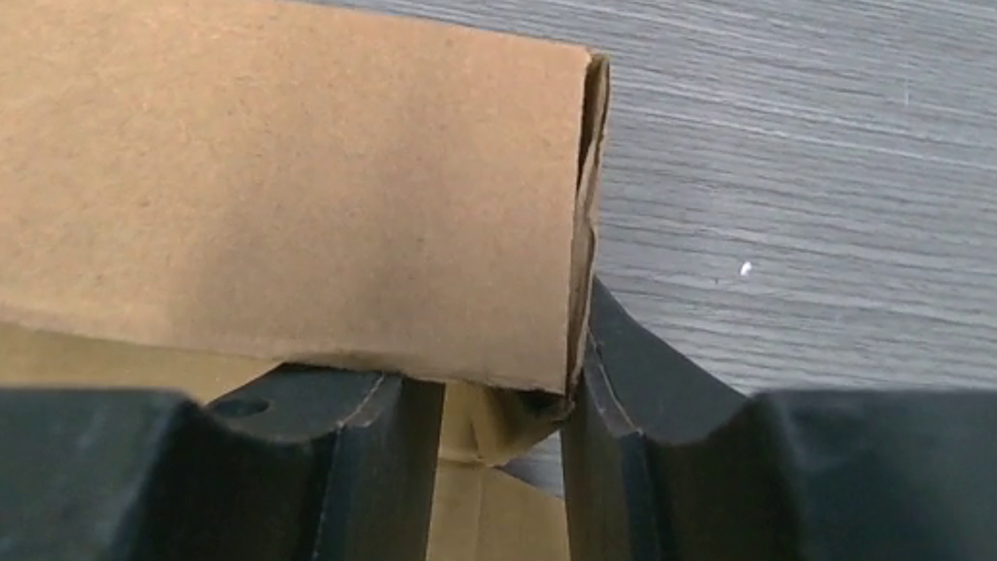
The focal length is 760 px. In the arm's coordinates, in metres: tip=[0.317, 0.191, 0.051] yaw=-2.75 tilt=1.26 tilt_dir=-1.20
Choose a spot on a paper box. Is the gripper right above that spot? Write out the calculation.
Paper box: pixel (147, 164)
Where the gripper would land: (498, 275)
Gap right in the image ≈ -0.046 m
Gap up in the image ≈ -0.002 m
Image right, in the arm's axes = (cos(yaw), sin(yaw)) = (cos(-2.75), sin(-2.75)) = (-0.924, -0.382)
Image up, in the arm's axes = (-sin(yaw), cos(yaw)) = (0.382, -0.924)
Move = gap right * image right + gap up * image up = -0.046 * (-0.924, -0.382) + (-0.002) * (0.382, -0.924) = (0.042, 0.019) m
Goal = tip + move = (0.317, 0.191) + (0.042, 0.019) = (0.359, 0.210) m
Length of the move = sqrt(0.042^2 + 0.019^2) = 0.046 m
Lined up (within 0.02 m)? 0.046 >= 0.02, so no
